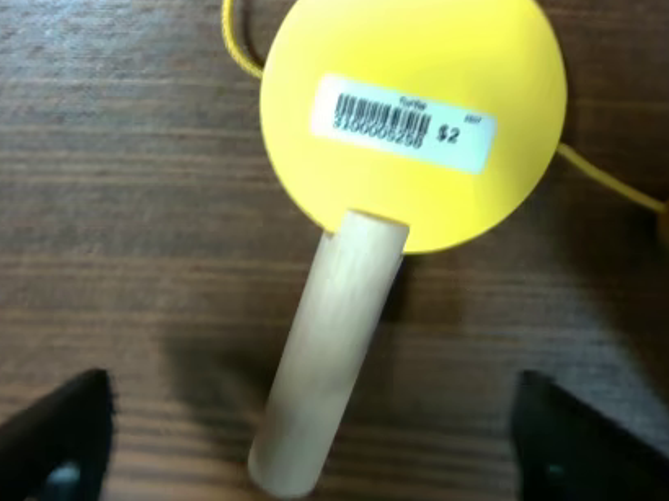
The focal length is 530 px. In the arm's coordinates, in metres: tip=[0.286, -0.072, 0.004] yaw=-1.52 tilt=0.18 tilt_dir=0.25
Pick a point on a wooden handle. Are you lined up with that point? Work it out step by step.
Wooden handle: pixel (323, 354)
Spot straight below the gripper: (312, 384)
Offset right in the picture ≈ 0.002 m
Offset up in the picture ≈ 0.007 m
Picture right, in the arm's axes = (cos(yaw), sin(yaw)) = (cos(-1.52), sin(-1.52)) = (0.051, -0.999)
Picture up, in the arm's axes = (-sin(yaw), cos(yaw)) = (0.999, 0.051)
Move = offset right · picture right + offset up · picture up = 0.002 · (0.051, -0.999) + 0.007 · (0.999, 0.051) = (0.007, -0.002) m
Goal = tip + move = (0.286, -0.072) + (0.007, -0.002) = (0.293, -0.074) m
Length of the move = √(0.007² + (-0.002)²) = 0.007 m
Lined up (within 0.02 m)? 0.007 < 0.02, so yes
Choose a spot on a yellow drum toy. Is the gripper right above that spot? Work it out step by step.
Yellow drum toy: pixel (413, 77)
Spot straight below the gripper: (312, 384)
Offset right in the picture ≈ 0.017 m
Offset up in the picture ≈ 0.056 m
Picture right, in the arm's axes = (cos(yaw), sin(yaw)) = (cos(-1.52), sin(-1.52)) = (0.051, -0.999)
Picture up, in the arm's axes = (-sin(yaw), cos(yaw)) = (0.999, 0.051)
Move = offset right · picture right + offset up · picture up = 0.017 · (0.051, -0.999) + 0.056 · (0.999, 0.051) = (0.057, -0.014) m
Goal = tip + move = (0.286, -0.072) + (0.057, -0.014) = (0.343, -0.086) m
Length of the move = √(0.057² + (-0.014)²) = 0.059 m
Lined up (within 0.02 m)? 0.059 ≥ 0.02, so no
